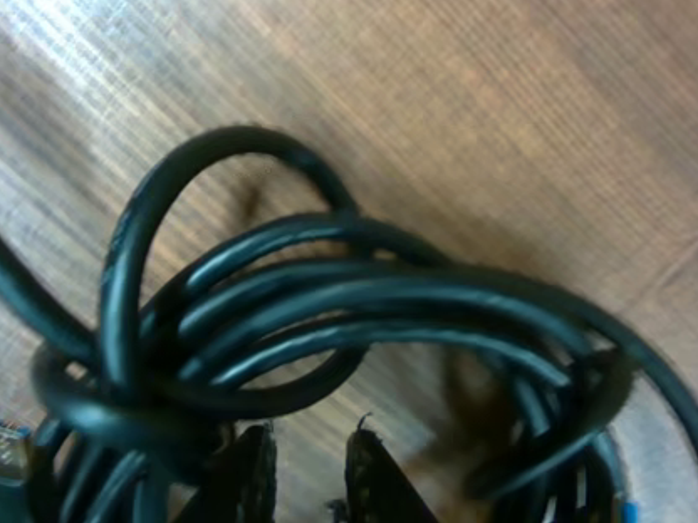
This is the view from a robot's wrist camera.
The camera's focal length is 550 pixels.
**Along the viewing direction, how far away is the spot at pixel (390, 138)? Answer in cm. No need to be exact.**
roughly 12cm

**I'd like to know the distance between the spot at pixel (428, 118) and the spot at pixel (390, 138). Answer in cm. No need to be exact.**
roughly 1cm

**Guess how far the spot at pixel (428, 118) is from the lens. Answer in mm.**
roughly 118mm

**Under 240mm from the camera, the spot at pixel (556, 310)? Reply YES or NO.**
YES

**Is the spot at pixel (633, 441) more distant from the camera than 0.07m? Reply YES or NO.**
YES

